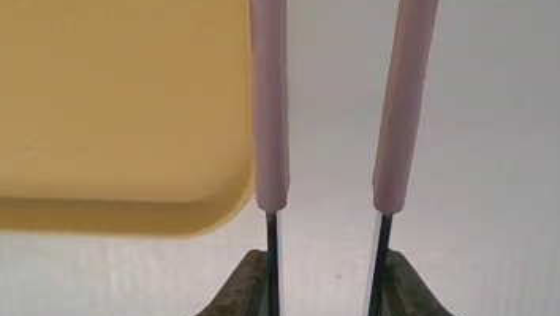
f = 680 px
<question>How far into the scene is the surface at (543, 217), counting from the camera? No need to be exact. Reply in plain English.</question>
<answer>Looks like 243 millimeters.</answer>
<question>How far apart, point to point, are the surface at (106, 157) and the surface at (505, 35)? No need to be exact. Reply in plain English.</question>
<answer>It's about 150 millimeters.</answer>
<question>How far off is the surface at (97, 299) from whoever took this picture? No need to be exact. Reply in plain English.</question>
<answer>283 millimeters or so.</answer>
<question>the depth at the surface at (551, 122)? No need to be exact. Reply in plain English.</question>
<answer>It's roughly 232 millimeters from the lens.</answer>
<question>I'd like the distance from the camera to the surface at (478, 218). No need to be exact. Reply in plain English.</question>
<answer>About 247 millimeters.</answer>
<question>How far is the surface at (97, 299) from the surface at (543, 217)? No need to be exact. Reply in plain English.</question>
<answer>About 179 millimeters.</answer>
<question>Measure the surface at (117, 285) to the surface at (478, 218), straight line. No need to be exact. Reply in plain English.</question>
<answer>About 145 millimeters.</answer>
